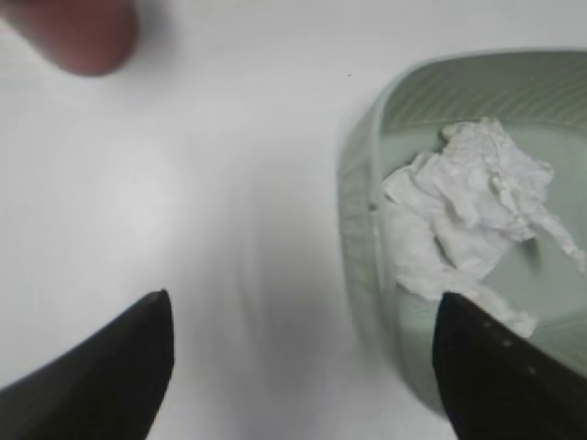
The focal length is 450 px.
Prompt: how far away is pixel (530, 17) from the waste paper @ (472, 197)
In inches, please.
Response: 5.0 inches

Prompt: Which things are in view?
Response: Green container, crumpled white material, reddish object, white surface, dark gripper fingers

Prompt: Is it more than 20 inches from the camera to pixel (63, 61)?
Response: no

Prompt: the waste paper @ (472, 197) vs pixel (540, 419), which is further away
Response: the waste paper @ (472, 197)

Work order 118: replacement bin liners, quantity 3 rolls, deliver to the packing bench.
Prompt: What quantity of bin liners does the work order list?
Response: 3 rolls

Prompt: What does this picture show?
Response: A pale green container holding crumpled white tissue-like material sits on a white surface, with a blurry reddish object at the top left and dark gripper fingers at the bottom.

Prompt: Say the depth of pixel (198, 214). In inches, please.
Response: 9.7 inches

